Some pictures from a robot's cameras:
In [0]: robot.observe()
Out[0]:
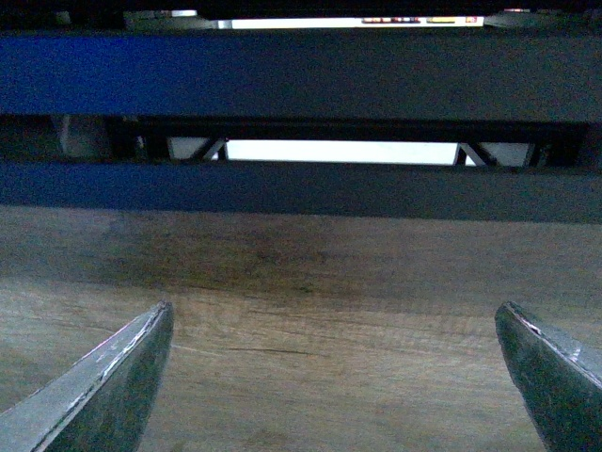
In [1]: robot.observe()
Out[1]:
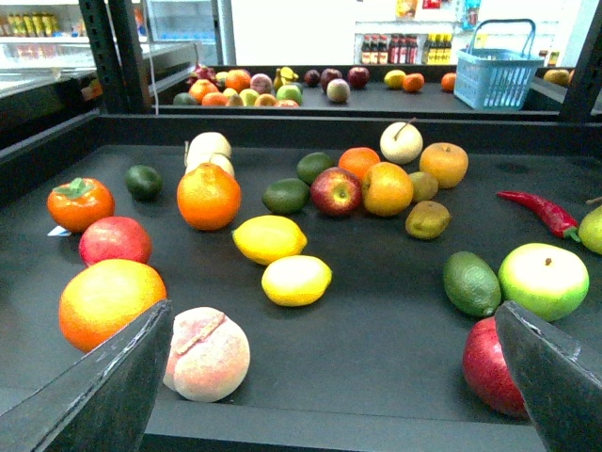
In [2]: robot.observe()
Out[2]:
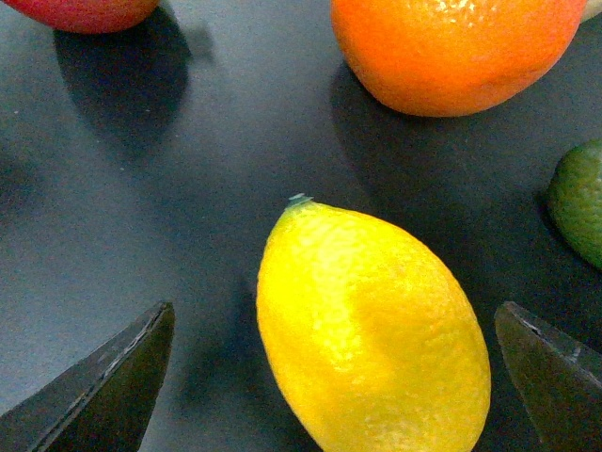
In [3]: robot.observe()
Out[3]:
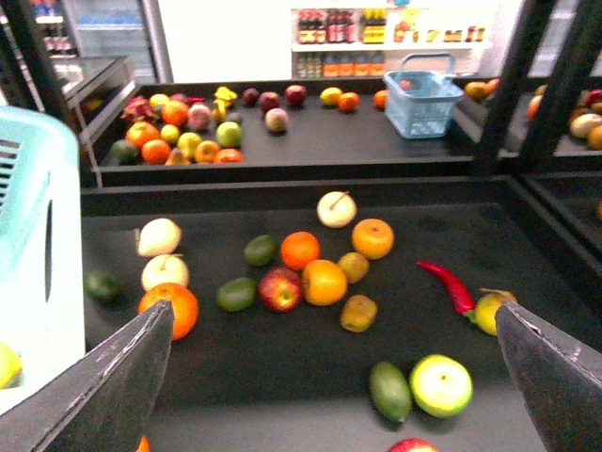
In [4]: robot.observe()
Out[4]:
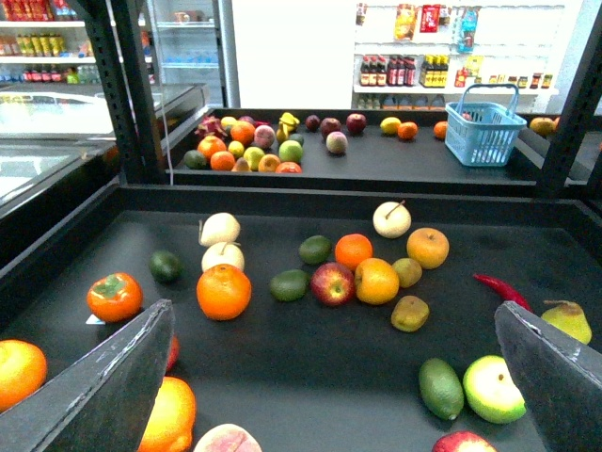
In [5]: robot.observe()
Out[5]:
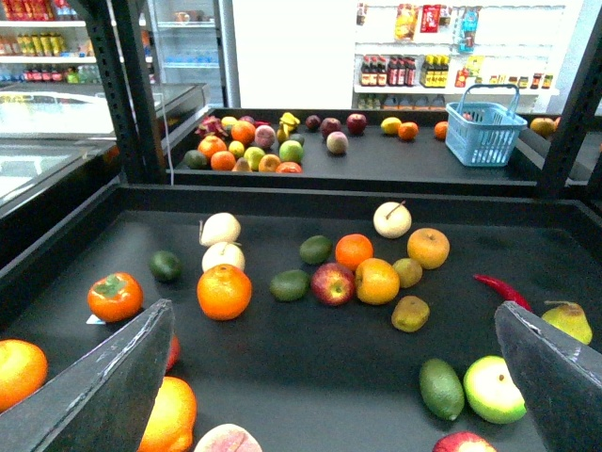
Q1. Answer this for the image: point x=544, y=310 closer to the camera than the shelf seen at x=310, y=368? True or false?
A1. False

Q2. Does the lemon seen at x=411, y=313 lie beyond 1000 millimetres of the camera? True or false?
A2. False

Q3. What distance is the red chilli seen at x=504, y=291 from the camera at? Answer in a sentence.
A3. The distance from the camera to the red chilli seen at x=504, y=291 is 738 millimetres.

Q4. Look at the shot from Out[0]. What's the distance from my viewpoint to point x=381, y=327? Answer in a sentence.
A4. The distance between the lens and point x=381, y=327 is 260 millimetres.

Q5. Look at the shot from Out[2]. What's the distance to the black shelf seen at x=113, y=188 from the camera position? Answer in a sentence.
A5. The black shelf seen at x=113, y=188 has a depth from the camera of 157 millimetres.

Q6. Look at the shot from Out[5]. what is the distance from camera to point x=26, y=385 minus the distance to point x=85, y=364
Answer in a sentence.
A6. The additional distance from the camera to point x=26, y=385, beyond point x=85, y=364, is 439 millimetres.

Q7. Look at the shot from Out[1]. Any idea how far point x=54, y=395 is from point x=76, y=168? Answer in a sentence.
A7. In the real scene, point x=54, y=395 and point x=76, y=168 are separated by 892 millimetres, point to point.

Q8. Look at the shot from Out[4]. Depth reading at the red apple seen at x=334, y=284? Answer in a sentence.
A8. The red apple seen at x=334, y=284 is at a depth of 689 millimetres.

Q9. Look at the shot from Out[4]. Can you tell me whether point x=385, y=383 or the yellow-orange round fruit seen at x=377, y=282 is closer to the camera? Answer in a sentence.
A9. Between point x=385, y=383 and the yellow-orange round fruit seen at x=377, y=282, the one more in the foreground is point x=385, y=383.

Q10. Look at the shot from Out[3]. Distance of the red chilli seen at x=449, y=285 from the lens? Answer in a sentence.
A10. Measured from the camera, the red chilli seen at x=449, y=285 is 760 millimetres away.

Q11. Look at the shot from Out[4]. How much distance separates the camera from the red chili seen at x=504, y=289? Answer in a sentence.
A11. In camera coordinates, the red chili seen at x=504, y=289 has a depth of 736 millimetres.

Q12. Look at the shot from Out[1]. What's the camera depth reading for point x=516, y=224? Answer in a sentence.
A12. In camera coordinates, point x=516, y=224 has a depth of 614 millimetres.

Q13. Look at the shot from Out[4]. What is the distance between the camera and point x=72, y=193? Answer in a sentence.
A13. The distance between the lens and point x=72, y=193 is 929 millimetres.

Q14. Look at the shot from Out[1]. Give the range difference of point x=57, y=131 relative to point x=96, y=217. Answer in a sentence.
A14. The additional distance from the camera to point x=57, y=131, beyond point x=96, y=217, is 222 millimetres.

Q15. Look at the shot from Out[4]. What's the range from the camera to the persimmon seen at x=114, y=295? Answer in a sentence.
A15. The range from the camera to the persimmon seen at x=114, y=295 is 645 millimetres.

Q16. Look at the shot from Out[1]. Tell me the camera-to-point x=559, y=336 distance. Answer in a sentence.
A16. Point x=559, y=336 has a depth from the camera of 82 millimetres.

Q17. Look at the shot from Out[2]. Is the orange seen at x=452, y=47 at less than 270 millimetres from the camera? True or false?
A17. True

